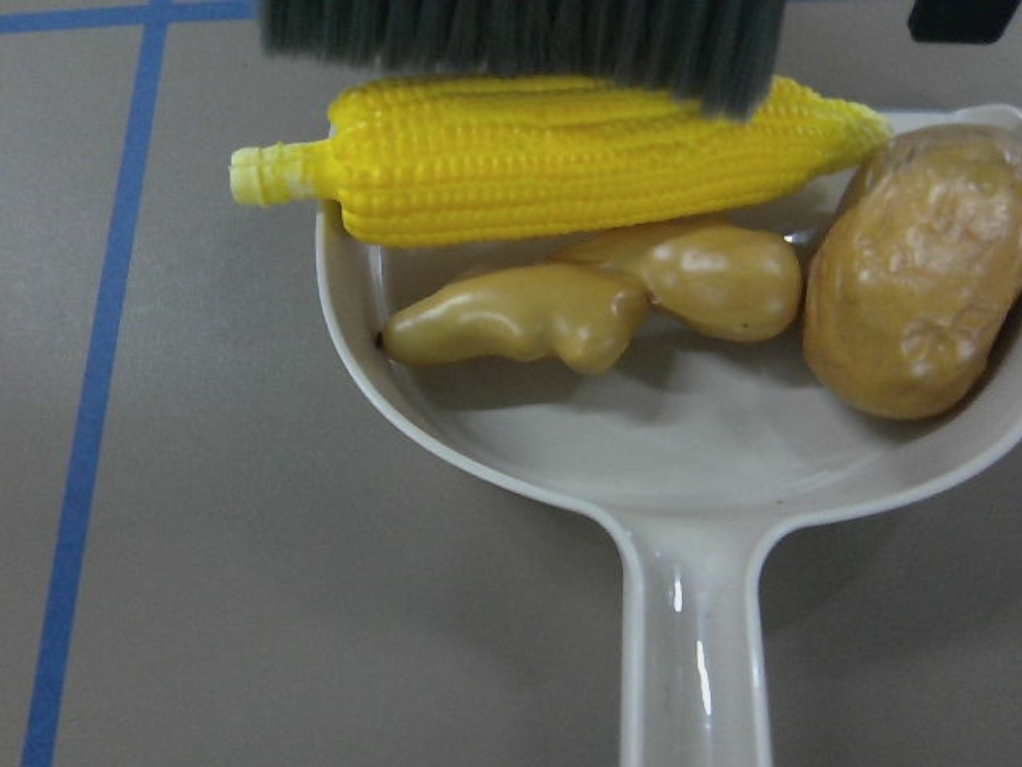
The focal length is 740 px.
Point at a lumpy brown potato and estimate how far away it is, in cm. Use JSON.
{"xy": [911, 272], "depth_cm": 20.5}
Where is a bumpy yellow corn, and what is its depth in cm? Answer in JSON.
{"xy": [559, 152], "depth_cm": 21.6}
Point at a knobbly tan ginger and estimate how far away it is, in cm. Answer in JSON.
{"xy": [607, 294], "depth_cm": 23.0}
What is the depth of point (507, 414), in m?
0.251
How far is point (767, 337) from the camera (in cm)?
23.8
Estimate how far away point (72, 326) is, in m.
0.274
